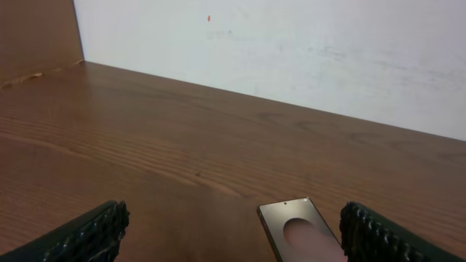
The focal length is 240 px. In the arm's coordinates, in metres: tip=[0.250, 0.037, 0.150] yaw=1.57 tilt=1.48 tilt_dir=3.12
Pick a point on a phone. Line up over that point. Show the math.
Phone: pixel (303, 241)
Spot straight below the gripper: below the image
Gap right in the image ≈ 0.102 m
Gap up in the image ≈ 0.099 m
Image right, in the arm's axes = (cos(yaw), sin(yaw)) = (cos(1.57), sin(1.57)) = (0.001, 1.000)
Image up, in the arm's axes = (-sin(yaw), cos(yaw)) = (-1.000, 0.001)
Move = gap right * image right + gap up * image up = 0.102 * (0.001, 1.000) + 0.099 * (-1.000, 0.001) = (-0.099, 0.102) m
Target = tip + move = (0.250, 0.037) + (-0.099, 0.102) = (0.151, 0.139) m
Distance to move = sqrt((-0.099)^2 + 0.102^2) = 0.142 m
Lined up to begin with (within 0.02 m)? 0.142 >= 0.02, so no
